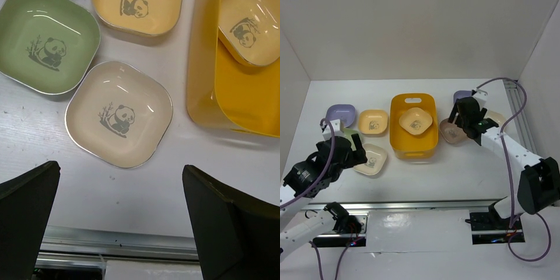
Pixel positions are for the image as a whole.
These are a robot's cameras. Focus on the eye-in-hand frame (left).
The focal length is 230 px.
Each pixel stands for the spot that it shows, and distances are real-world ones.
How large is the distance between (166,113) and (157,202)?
0.480ft

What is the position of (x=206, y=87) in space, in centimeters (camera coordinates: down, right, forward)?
(-6.9, 8.7, 30.5)

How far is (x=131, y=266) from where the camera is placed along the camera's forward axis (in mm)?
350

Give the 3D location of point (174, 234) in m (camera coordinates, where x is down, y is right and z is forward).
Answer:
(0.157, 0.057, 0.379)

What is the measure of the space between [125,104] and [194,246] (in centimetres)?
27.0

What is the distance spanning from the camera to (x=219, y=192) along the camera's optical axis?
95mm

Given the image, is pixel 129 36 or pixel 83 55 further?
pixel 129 36

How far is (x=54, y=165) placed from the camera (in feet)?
0.465

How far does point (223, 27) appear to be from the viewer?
41.2cm

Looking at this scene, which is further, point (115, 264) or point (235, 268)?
point (115, 264)

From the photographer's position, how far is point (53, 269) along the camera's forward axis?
329 mm

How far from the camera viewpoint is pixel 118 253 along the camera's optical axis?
370 mm

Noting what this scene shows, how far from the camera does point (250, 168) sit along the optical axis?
1.370 feet

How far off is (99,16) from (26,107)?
0.577ft

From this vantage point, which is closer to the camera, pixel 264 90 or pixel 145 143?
pixel 145 143

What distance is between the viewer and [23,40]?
342 mm

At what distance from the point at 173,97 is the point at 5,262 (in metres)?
0.346

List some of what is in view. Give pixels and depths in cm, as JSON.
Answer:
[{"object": "cream plate", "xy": [119, 114], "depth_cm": 36.9}]
